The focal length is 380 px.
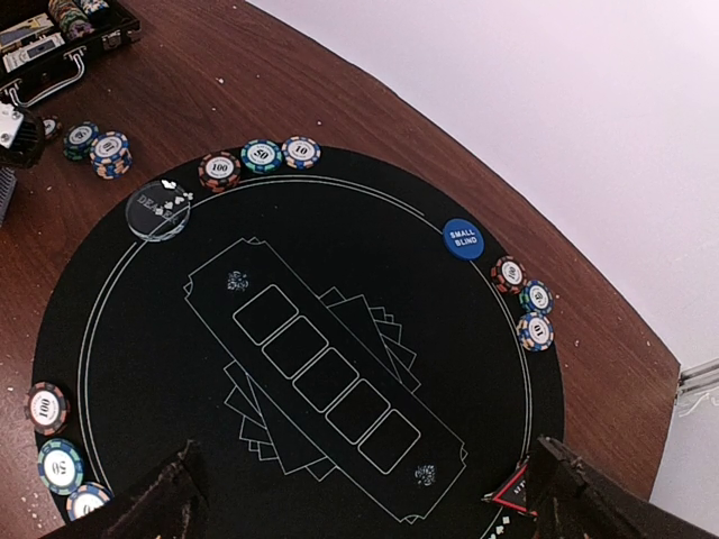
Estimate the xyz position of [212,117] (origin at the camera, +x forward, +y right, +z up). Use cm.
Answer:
(37.7, -16.7, 16.4)

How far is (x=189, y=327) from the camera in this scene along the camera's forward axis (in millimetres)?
273

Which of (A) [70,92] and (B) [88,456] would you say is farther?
(A) [70,92]

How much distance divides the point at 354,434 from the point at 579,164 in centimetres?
38.1

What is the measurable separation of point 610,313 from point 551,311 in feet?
0.379

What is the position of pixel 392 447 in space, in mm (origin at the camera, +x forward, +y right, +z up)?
(277, 22, -143)

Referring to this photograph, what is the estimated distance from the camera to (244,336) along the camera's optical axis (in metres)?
0.284

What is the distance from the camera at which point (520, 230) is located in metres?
0.433

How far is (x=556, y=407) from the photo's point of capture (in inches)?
13.17

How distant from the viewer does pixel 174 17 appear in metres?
0.448

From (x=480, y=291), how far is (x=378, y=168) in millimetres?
169

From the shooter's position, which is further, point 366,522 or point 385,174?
point 385,174

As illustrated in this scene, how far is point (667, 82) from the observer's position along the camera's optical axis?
26.6 cm

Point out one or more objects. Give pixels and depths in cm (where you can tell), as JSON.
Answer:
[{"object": "clear dealer disc", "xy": [158, 209]}, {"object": "blue small-blind disc", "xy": [463, 238], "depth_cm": 39.2}, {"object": "mat", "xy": [136, 338], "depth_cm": 25.5}, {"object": "red triangle marker", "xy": [511, 489], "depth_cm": 27.5}]

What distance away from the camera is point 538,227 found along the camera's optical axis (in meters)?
0.447

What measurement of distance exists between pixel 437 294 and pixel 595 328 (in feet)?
0.734

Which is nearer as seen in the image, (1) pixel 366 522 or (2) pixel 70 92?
(1) pixel 366 522

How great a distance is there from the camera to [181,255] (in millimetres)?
297
